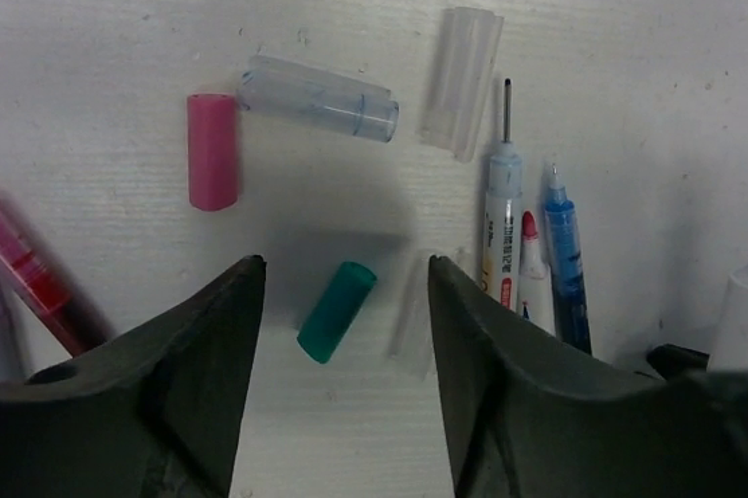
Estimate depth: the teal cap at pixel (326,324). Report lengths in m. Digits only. 0.160
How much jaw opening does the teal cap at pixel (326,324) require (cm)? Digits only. 1.2
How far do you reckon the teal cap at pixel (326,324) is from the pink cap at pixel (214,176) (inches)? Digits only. 2.2
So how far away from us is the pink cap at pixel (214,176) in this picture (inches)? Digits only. 5.5
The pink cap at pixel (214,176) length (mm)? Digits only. 31
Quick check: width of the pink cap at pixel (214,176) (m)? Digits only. 0.012
